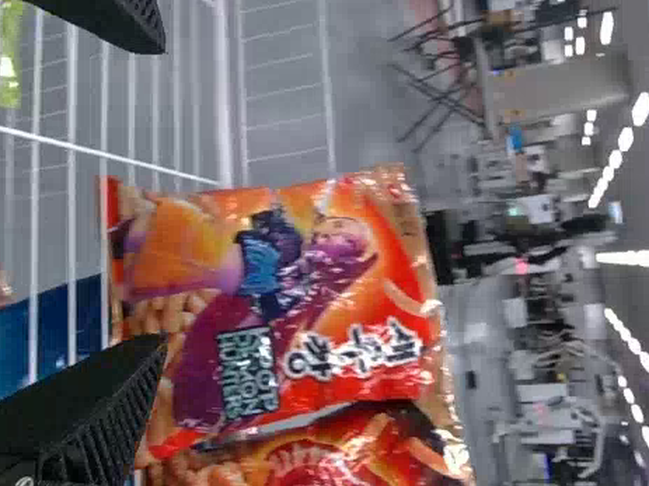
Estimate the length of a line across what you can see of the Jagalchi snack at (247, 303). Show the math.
Physical size ≈ 20.5 cm
Edge pixels: (116, 324), (432, 275)
Apparent size = √((432 - 116)² + (324 - 275)²) = 320 px
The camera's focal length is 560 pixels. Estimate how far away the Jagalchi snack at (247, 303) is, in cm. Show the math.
Distance from the camera = focal length × physical size / apparent size = 560 × 20.5 / 320 = 35.9 cm
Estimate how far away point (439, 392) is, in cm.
37.7
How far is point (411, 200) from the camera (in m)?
0.408
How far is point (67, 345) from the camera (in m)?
0.371
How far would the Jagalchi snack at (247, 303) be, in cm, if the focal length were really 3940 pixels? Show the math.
Distance from the camera = focal length × physical size / apparent size = 3940 × 20.5 / 320 = 252.4 cm
